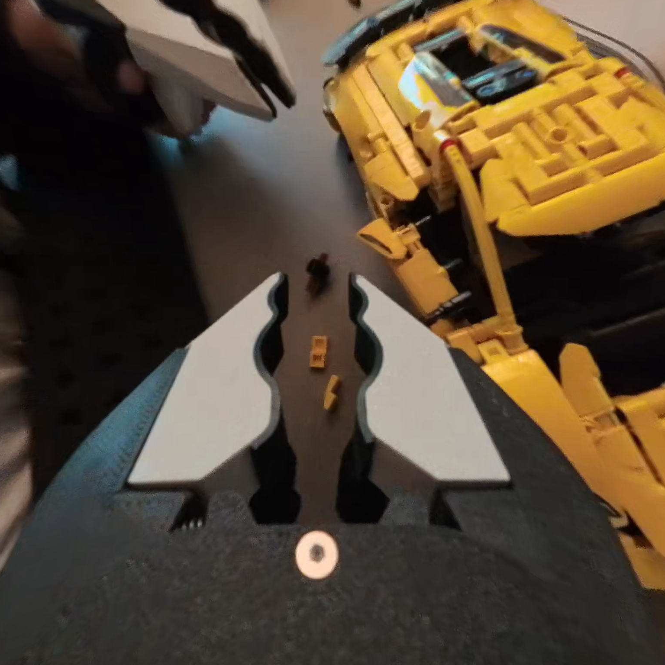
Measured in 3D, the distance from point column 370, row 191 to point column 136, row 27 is 0.118m.
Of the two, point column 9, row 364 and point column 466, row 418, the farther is point column 9, row 364.
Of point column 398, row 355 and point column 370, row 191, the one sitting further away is point column 370, row 191.
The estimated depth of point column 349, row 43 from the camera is 0.175m.
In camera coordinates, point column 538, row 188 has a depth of 0.116m.
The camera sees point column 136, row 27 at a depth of 0.131m.
